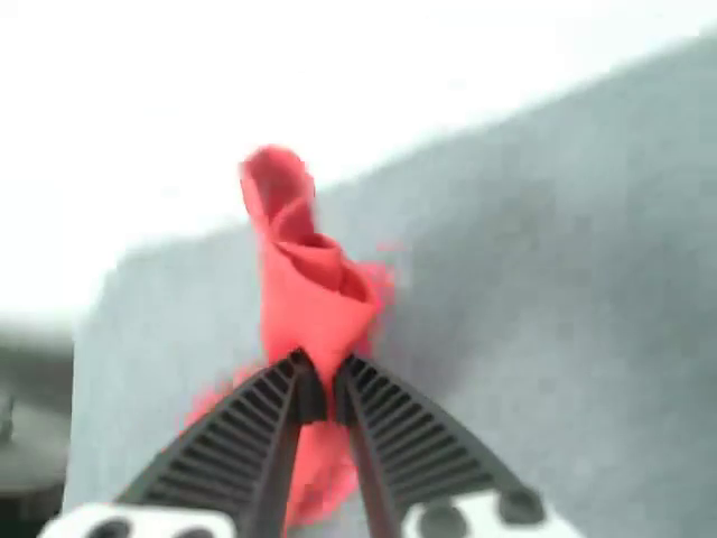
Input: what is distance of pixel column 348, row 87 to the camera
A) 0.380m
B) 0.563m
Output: A)
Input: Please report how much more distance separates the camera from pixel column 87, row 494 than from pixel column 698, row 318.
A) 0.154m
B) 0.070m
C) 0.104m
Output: A)
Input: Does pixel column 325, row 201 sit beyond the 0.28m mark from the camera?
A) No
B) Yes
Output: B)
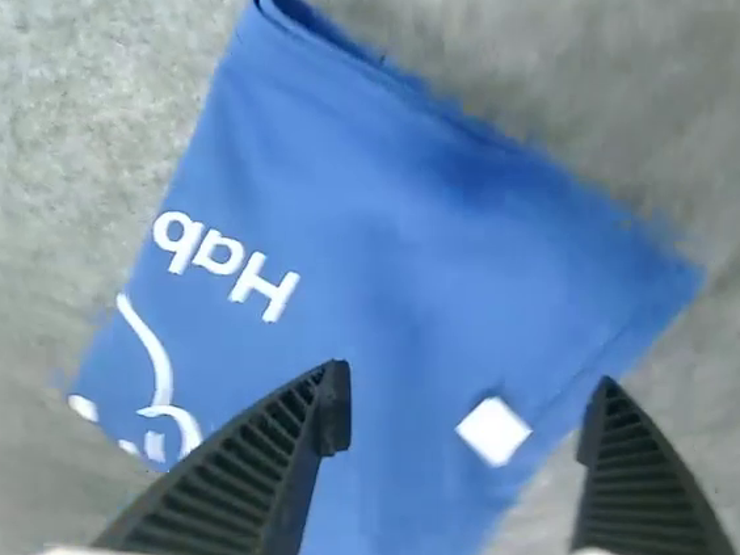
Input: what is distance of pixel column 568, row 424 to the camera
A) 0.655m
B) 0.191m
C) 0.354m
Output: B)
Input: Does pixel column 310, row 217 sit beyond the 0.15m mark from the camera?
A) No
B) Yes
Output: B)
